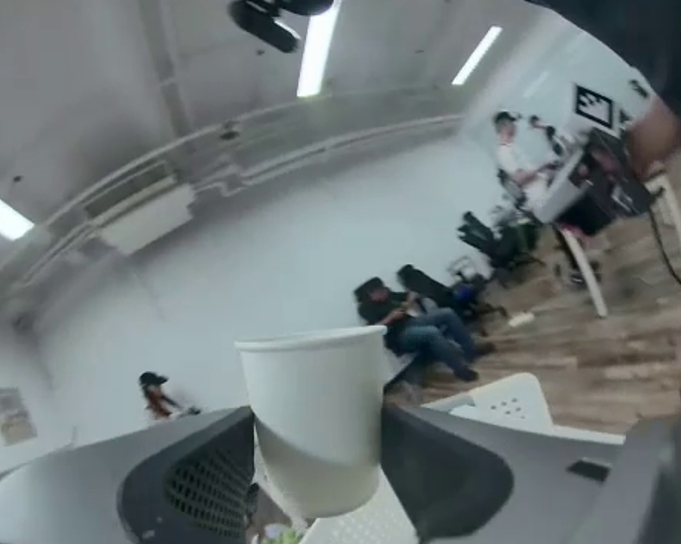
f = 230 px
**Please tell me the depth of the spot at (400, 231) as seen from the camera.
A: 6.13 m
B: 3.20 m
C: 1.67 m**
B

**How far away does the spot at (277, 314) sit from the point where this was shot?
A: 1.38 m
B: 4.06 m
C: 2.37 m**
C

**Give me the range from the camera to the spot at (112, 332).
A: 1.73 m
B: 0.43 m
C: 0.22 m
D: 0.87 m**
A

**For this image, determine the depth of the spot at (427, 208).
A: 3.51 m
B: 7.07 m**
A

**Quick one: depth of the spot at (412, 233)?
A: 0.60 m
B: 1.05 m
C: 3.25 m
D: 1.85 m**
C

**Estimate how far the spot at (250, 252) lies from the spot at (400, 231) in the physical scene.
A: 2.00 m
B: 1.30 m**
A

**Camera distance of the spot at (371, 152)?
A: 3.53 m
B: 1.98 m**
A

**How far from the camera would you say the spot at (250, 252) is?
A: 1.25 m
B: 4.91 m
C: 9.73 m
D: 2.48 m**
D

